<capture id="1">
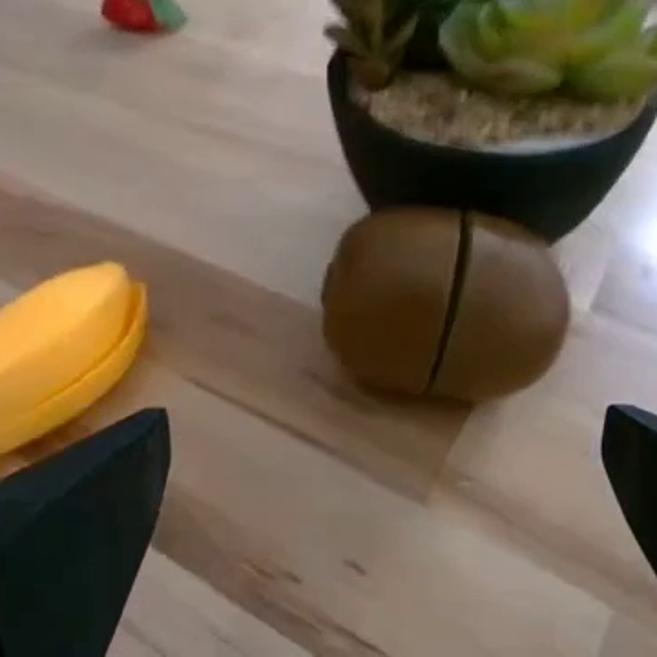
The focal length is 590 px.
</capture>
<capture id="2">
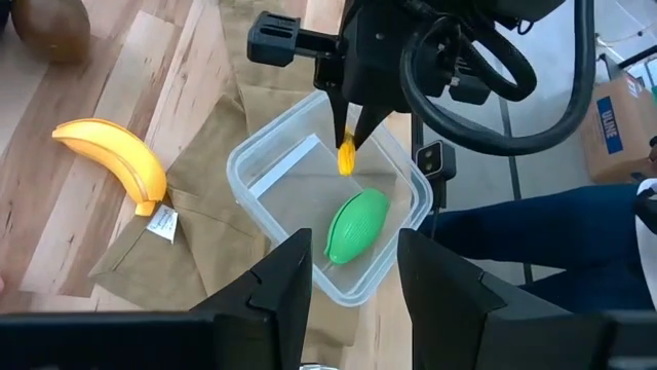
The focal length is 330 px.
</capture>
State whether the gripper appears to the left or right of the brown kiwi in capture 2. right
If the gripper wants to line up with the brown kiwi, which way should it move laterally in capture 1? right
